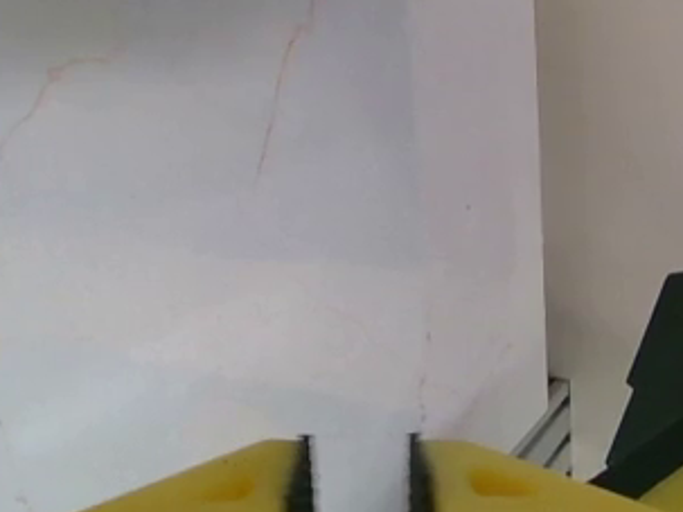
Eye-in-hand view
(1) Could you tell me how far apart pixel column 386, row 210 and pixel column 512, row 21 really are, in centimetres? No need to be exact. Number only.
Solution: 20
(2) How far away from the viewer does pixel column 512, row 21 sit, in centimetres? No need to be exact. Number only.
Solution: 56
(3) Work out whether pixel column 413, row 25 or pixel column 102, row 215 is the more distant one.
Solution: pixel column 413, row 25
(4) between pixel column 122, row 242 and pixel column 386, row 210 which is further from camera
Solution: pixel column 386, row 210
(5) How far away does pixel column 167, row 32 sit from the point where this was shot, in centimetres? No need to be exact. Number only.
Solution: 29
